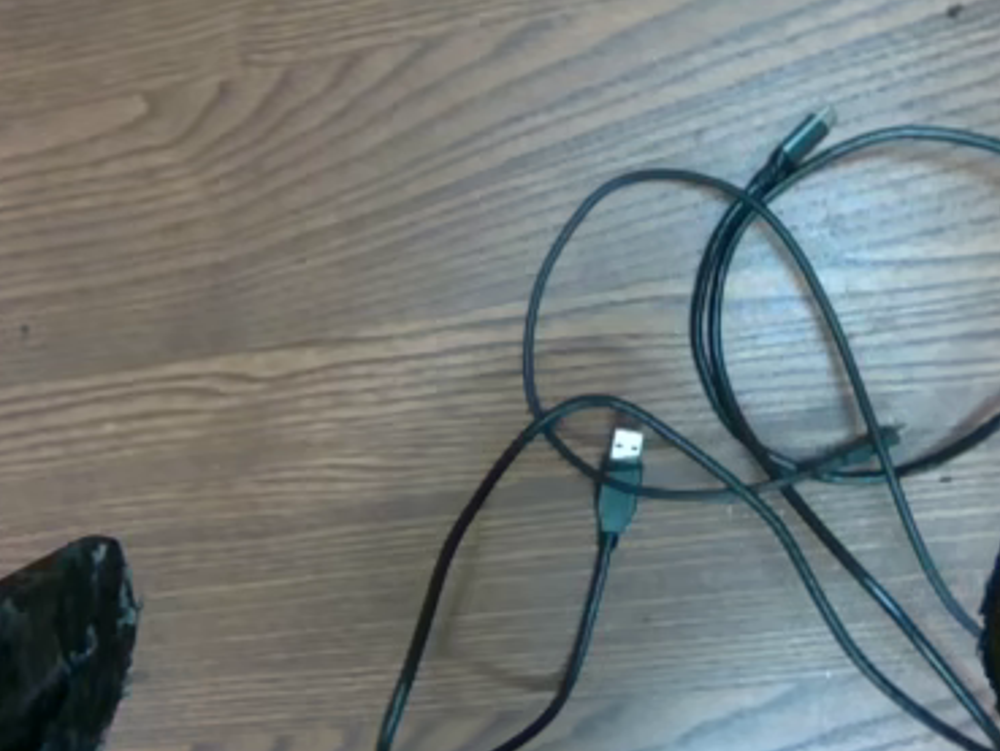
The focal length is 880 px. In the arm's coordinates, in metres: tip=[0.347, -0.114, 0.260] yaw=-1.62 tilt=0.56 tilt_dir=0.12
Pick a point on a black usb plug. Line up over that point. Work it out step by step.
Black usb plug: at (616, 502)
Where the gripper would land: (634, 426)
Gap right in the picture ~ -0.007 m
Gap up in the picture ~ -0.030 m
Picture right, in the arm's axes = (cos(yaw), sin(yaw)) = (cos(-1.62), sin(-1.62)) = (-0.049, -0.999)
Picture up, in the arm's axes = (-sin(yaw), cos(yaw)) = (0.999, -0.049)
Move = gap right * picture right + gap up * picture up = -0.007 * (-0.049, -0.999) + (-0.030) * (0.999, -0.049) = (-0.030, 0.008) m
New position = tip + move = (0.347, -0.114) + (-0.030, 0.008) = (0.317, -0.106) m
Length of the move = sqrt((-0.030)**2 + 0.008**2) = 0.031 m
Lined up before the move (within 0.02 m)? 0.031 >= 0.02, so no
